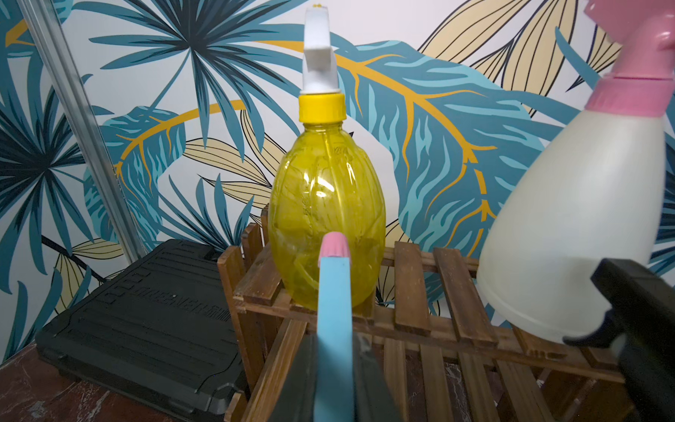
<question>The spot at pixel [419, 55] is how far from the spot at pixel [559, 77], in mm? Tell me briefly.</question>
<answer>Just about 175 mm.</answer>
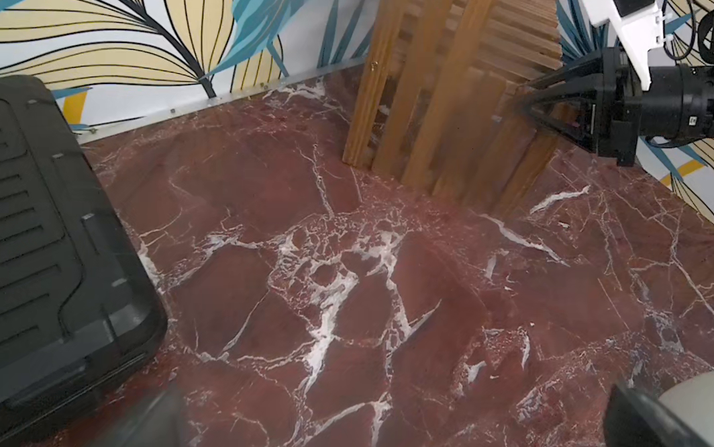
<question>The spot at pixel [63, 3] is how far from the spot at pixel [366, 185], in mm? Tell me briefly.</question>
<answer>Just about 336 mm.</answer>
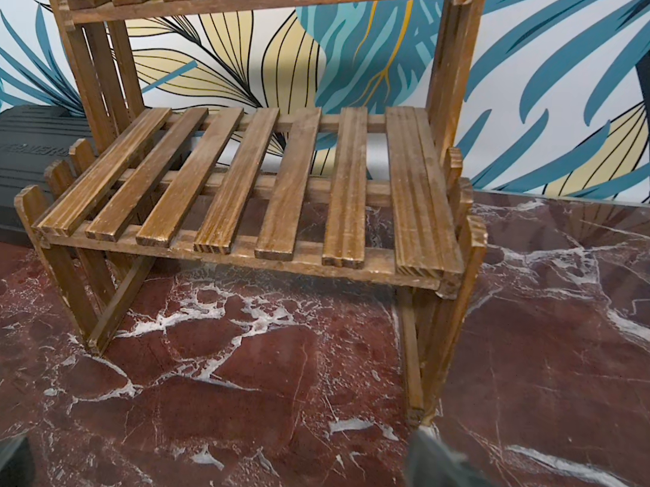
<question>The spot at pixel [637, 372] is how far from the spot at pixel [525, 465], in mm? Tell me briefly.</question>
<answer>Just about 135 mm.</answer>
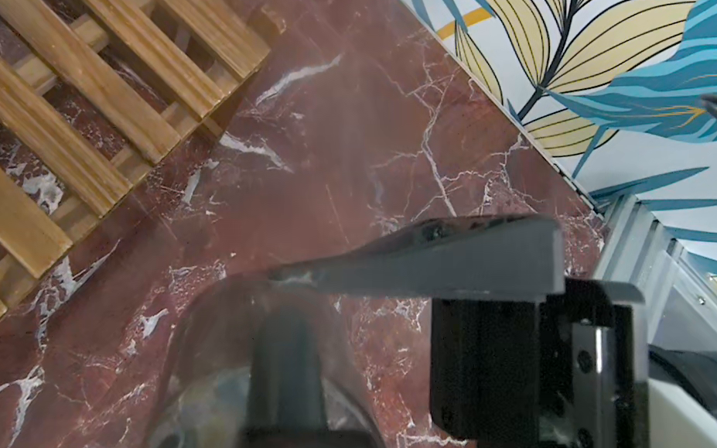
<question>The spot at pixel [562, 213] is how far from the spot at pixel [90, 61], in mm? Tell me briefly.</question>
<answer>Just about 556 mm.</answer>
